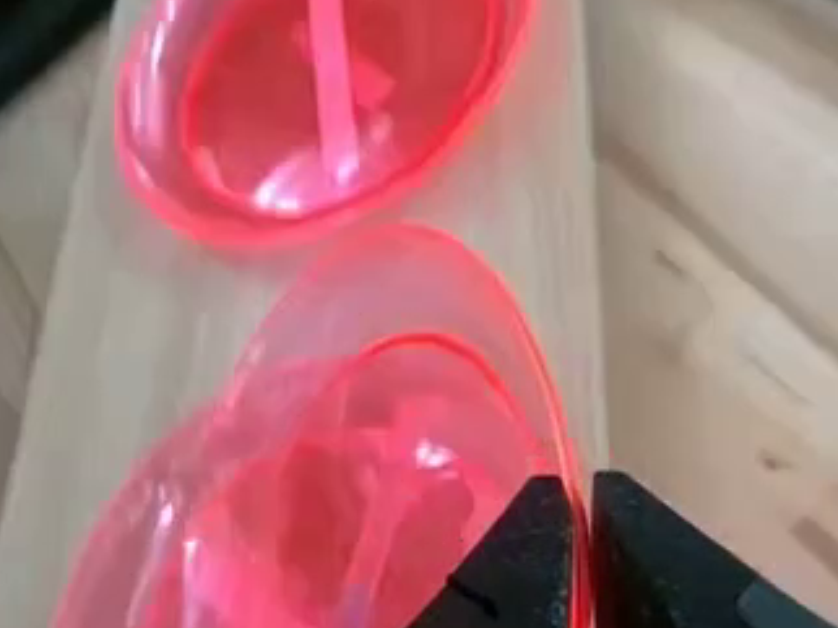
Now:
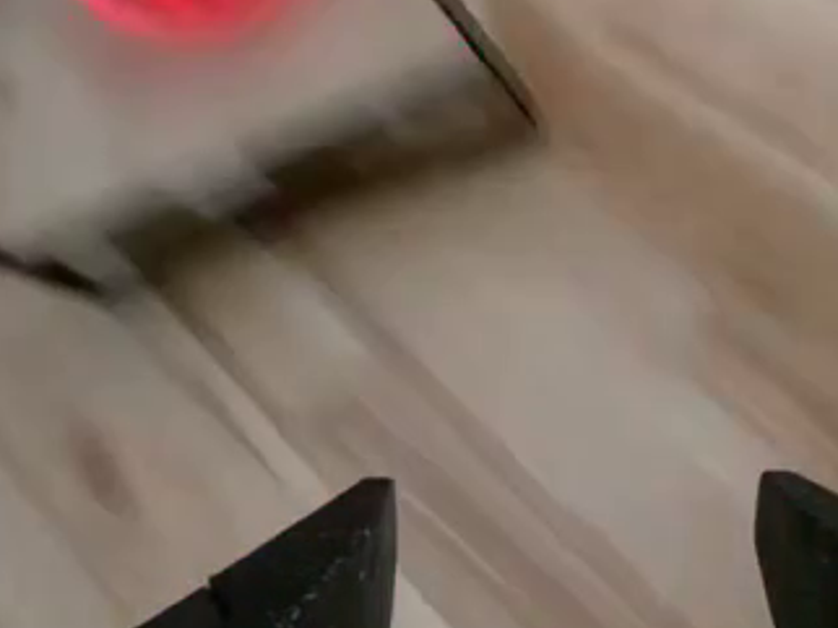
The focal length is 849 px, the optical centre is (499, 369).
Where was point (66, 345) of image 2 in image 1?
out of view
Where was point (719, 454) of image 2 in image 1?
out of view
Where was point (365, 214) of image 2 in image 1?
out of view
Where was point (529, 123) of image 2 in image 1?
out of view
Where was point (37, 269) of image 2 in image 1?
out of view
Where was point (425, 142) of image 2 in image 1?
out of view
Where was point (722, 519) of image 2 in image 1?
out of view
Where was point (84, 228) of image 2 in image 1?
out of view
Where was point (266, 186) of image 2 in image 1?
out of view
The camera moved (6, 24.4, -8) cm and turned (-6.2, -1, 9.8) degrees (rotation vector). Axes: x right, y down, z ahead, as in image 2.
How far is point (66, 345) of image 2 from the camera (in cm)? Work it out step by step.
Same point in image 1: out of view, so can't triangulate
Depth by eye ≈ 35.4 cm
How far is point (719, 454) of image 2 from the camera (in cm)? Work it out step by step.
Same point in image 1: out of view, so can't triangulate
Depth by eye ≈ 24.0 cm
